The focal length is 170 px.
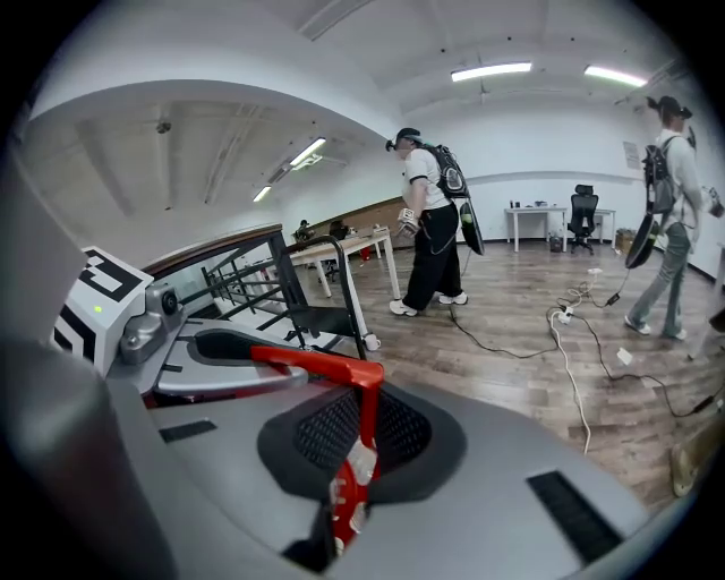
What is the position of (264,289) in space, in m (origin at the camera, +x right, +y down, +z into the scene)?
(-1.788, -0.006, 2.803)

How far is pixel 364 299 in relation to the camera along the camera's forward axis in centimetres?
210.8

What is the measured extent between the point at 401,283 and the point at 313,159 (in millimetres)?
3691

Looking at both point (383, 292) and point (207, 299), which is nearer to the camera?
point (383, 292)

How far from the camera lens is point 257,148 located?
2.942 metres

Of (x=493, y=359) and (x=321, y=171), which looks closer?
(x=493, y=359)

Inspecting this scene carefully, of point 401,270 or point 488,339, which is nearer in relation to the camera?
point 488,339

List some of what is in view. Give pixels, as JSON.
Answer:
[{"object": "red handle", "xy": [322, 365]}]

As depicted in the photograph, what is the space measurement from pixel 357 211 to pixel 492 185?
11.773 feet

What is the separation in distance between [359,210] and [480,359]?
15.984ft

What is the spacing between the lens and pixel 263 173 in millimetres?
4221

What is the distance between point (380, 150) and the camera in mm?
3600

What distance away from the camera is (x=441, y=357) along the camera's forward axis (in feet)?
3.147

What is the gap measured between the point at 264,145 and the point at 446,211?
447.4cm

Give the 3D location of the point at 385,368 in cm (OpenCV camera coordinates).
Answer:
(14.0, 49.7, 100.0)

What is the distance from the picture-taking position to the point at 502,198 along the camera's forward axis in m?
2.769

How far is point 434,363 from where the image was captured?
0.936 metres

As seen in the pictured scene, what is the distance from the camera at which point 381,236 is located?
151.0cm
